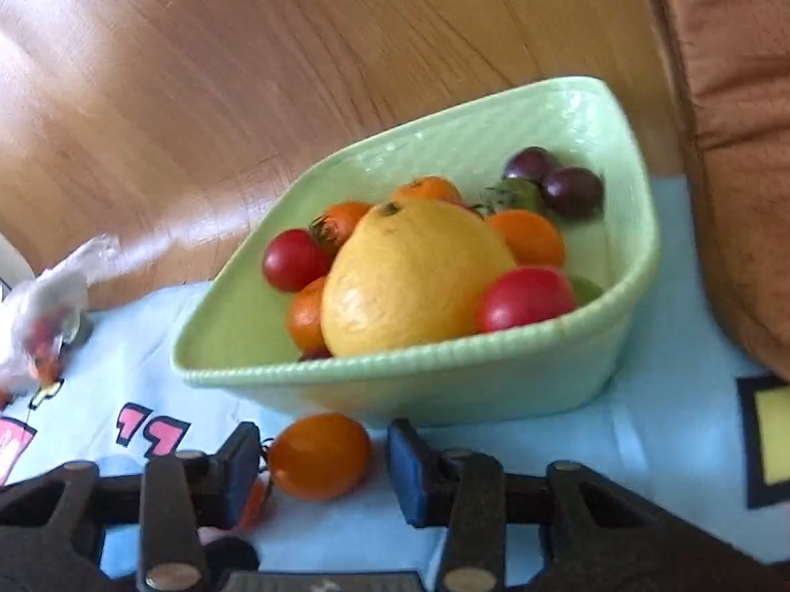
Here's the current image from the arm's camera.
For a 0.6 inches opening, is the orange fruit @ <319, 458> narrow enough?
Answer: no
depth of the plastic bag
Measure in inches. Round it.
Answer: roughly 17 inches
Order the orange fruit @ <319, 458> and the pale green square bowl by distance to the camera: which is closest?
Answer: the orange fruit
